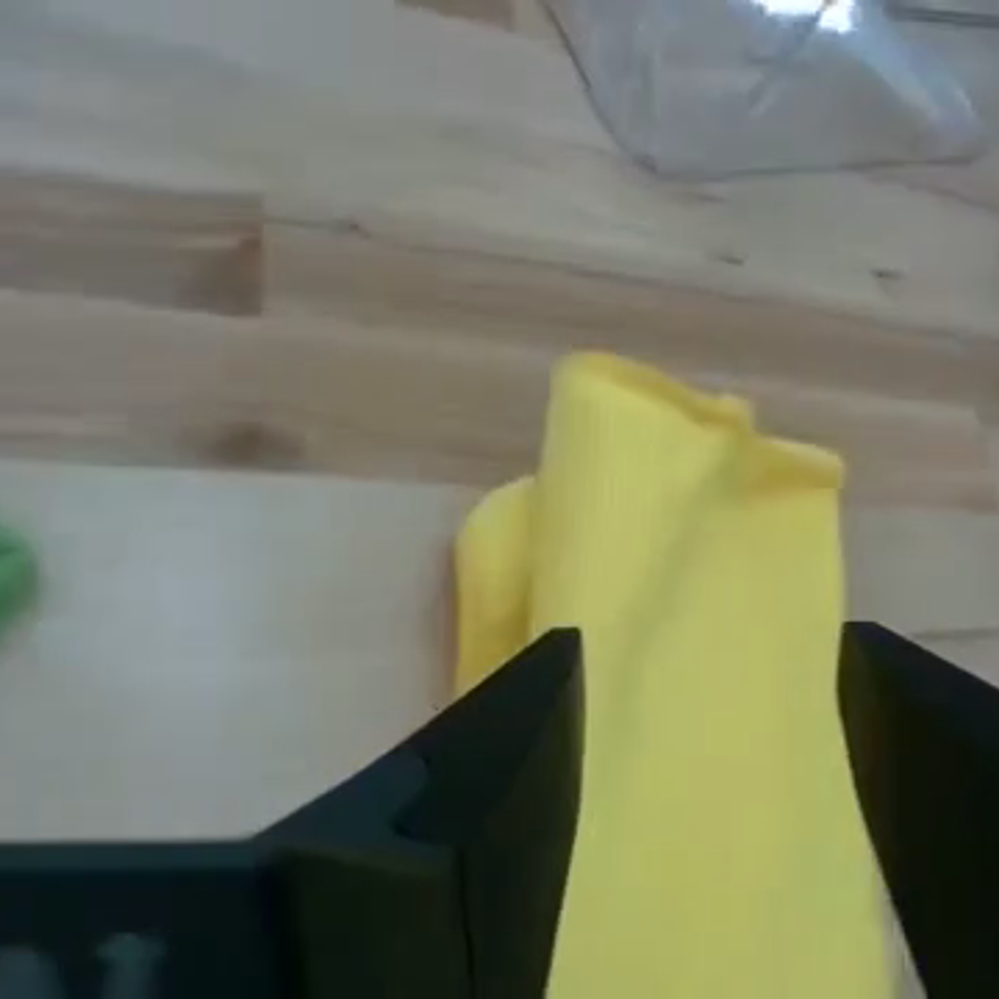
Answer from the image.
What is the fingertip distance to the towel near (684, 556)?
4.3 inches

